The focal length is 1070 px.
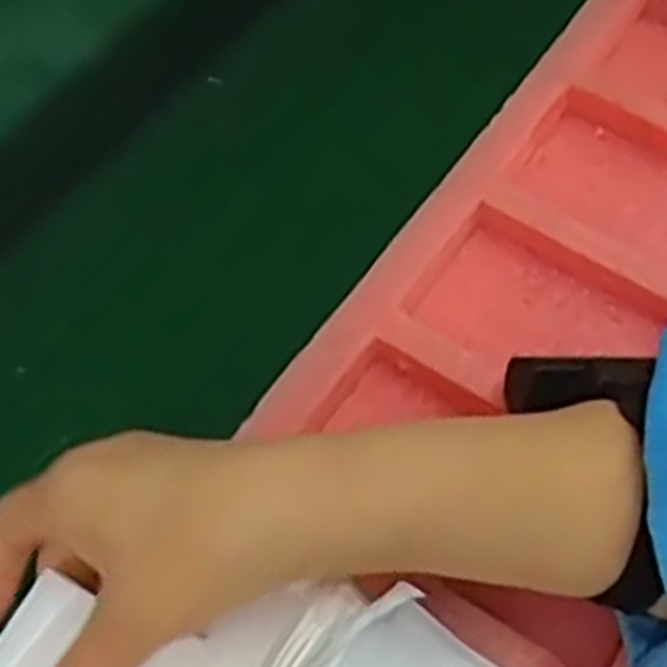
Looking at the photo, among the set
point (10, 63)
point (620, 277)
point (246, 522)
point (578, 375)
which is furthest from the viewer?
point (10, 63)

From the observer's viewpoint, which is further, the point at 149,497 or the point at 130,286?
the point at 130,286

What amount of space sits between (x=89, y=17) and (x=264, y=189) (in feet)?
0.721

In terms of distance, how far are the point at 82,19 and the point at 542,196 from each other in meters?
0.379

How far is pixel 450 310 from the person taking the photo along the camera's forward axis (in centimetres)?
44.6

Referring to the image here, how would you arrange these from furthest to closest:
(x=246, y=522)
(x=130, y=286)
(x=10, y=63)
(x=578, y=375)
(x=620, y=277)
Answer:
1. (x=10, y=63)
2. (x=130, y=286)
3. (x=620, y=277)
4. (x=578, y=375)
5. (x=246, y=522)

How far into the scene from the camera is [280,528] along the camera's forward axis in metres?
0.315

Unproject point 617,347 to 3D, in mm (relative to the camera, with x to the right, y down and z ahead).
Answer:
(120, 6, 446)

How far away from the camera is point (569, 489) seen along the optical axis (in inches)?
12.74

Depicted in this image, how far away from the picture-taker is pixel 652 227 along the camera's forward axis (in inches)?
18.33

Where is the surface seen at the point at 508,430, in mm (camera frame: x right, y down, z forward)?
(54, 30, 331)

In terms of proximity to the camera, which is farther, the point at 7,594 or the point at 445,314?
the point at 445,314

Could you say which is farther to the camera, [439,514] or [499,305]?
[499,305]

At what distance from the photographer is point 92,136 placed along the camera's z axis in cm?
73.4

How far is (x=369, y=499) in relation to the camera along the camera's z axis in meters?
0.316

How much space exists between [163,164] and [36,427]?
0.165 meters

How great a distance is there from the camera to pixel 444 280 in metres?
0.451

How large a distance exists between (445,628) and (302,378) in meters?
0.114

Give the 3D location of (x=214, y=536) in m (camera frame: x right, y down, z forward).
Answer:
(-0.034, 0.058, 0.316)

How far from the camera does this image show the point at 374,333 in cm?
43.2

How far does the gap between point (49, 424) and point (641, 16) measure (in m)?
0.370

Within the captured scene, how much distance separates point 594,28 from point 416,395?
21.8 cm

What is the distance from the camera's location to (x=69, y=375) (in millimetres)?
573
